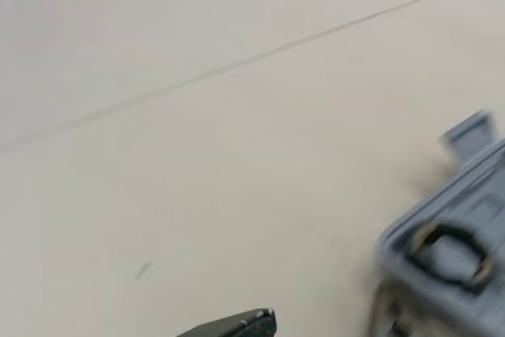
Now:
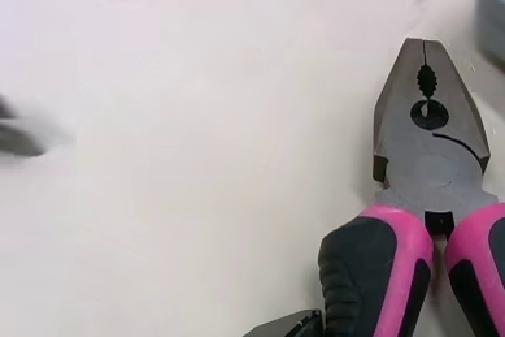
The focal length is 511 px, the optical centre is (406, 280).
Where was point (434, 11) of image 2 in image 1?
[353, 258]
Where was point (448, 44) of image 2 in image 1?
[365, 282]
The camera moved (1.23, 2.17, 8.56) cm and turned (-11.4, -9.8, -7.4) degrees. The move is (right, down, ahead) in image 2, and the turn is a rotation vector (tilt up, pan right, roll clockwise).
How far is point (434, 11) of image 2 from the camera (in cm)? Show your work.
Same point in image 1: (353, 258)
Lens distortion: small
Without the rotation = (353, 258) rotated by (11.4, 9.8, 7.4) degrees = (451, 153)
Disparity in y = 153 - 11 = 142 px
Pixels from centre = 153 - 280 = -127 px
Depth = (focal length · move down - pixels from centre · move ahead) / disparity = (511 · 2.17 - (-127) · 8.56) / 142 = (1108.87 - (-1087.12)) / 142 = 2195.99 / 142 = 15.5 cm
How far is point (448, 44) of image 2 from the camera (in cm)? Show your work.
Same point in image 1: (365, 282)
Lens distortion: small
Without the rotation = (365, 282) rotated by (11.4, 9.8, 7.4) degrees = (460, 179)
Disparity in y = 179 - 44 = 135 px
Pixels from centre = 179 - 280 = -101 px
Depth = (focal length · move down - pixels from centre · move ahead) / disparity = (511 · 2.17 - (-101) · 8.56) / 135 = (1108.87 - (-864.56)) / 135 = 1973.43 / 135 = 14.6 cm
